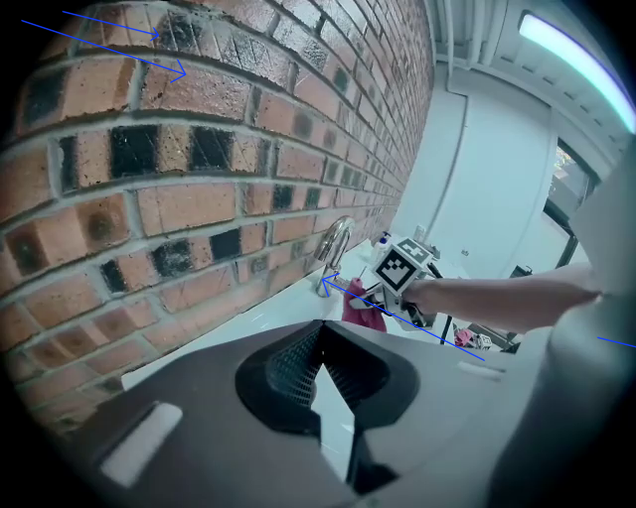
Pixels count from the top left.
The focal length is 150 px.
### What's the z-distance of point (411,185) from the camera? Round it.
About 49 in

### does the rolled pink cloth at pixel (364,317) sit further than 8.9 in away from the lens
Yes

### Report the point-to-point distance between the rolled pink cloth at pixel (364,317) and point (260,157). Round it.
About 14 in

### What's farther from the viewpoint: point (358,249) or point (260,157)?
Point (358,249)

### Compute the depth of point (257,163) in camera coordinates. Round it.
About 7 in

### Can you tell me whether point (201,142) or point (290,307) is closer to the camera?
Point (201,142)

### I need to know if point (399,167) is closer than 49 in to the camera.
Yes

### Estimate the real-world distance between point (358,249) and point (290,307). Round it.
About 19 in

